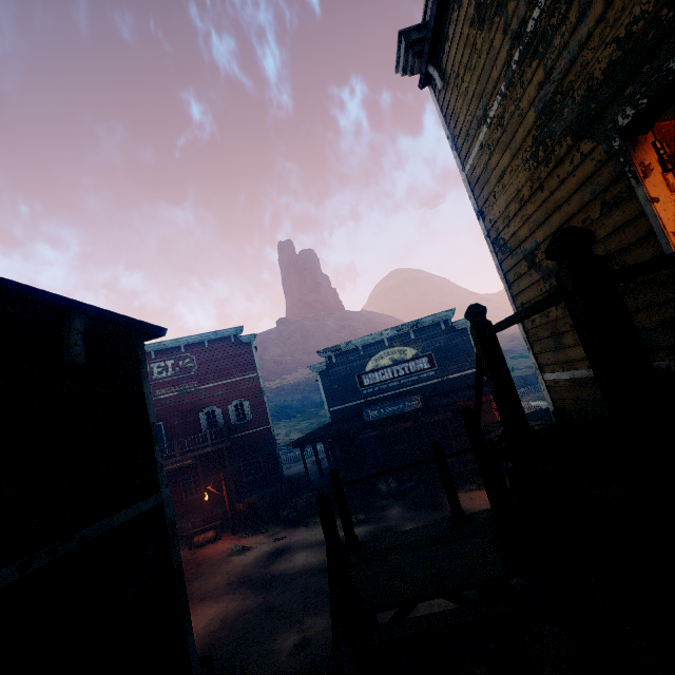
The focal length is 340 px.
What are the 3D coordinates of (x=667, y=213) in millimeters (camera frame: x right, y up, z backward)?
(2836, 1066, -2904)

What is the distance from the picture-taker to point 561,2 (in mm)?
3381

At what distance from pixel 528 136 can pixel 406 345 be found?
56.4 feet

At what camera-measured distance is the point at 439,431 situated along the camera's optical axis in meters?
20.2

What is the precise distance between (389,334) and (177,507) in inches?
713

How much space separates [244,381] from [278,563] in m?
14.2

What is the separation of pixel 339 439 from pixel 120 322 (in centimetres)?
1865

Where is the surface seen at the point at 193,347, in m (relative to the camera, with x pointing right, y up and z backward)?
(-10.73, -0.75, -25.16)

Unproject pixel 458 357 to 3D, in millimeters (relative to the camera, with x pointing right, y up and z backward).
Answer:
(7302, -1180, -20406)

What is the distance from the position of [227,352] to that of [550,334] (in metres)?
23.6

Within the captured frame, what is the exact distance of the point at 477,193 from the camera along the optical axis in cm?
620

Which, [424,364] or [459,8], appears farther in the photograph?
[424,364]

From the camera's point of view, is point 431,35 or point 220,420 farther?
point 220,420

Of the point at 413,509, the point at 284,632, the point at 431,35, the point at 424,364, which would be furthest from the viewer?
the point at 424,364

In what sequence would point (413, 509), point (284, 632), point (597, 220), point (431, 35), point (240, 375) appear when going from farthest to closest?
point (240, 375) > point (413, 509) > point (284, 632) > point (431, 35) > point (597, 220)

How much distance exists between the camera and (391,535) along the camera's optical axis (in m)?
5.16

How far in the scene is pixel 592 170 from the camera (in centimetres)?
358

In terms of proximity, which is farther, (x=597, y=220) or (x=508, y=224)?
(x=508, y=224)

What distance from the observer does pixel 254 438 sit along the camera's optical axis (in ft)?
81.0

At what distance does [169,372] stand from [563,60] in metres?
25.9

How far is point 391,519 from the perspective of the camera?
14.6 meters

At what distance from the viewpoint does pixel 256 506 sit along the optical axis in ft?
61.2

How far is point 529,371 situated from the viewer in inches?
1843
